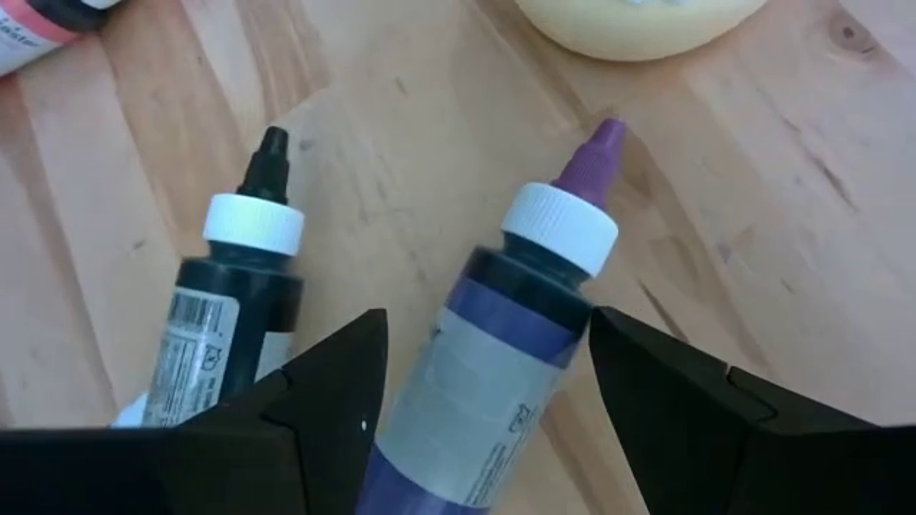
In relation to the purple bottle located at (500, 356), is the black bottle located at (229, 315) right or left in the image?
Left.

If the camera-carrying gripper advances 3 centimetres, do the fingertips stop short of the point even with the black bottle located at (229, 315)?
No.

